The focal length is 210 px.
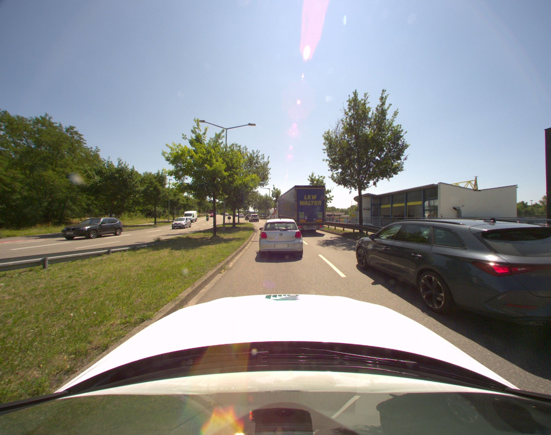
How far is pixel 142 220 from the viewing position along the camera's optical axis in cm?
4583

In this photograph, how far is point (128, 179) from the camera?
23273 millimetres

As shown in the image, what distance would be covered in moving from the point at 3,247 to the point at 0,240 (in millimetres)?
7647

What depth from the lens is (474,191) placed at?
25.2 meters

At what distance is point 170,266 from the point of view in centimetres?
598

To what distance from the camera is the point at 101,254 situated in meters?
7.58

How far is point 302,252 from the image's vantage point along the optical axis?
7.65m

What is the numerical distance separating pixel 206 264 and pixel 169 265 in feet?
3.91

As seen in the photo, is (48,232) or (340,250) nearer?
(340,250)

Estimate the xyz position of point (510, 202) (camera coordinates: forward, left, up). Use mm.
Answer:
(25875, -28987, 1697)

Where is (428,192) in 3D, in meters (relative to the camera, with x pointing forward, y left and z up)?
(26.68, -19.35, 3.10)

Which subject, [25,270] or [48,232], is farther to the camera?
[48,232]

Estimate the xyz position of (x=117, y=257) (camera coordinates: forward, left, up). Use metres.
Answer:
(7.34, 5.78, -1.46)

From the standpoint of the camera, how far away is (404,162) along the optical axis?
1247 cm

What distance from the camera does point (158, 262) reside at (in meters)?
6.59

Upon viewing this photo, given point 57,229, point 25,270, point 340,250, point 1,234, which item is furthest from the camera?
point 57,229

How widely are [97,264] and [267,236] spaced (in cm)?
535

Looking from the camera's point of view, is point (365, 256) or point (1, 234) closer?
point (365, 256)

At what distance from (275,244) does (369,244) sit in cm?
315

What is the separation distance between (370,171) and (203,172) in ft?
34.2

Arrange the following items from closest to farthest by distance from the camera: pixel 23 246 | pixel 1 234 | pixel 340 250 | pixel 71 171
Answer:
pixel 340 250, pixel 23 246, pixel 1 234, pixel 71 171

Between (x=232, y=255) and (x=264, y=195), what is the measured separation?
182ft

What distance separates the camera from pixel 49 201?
2646cm
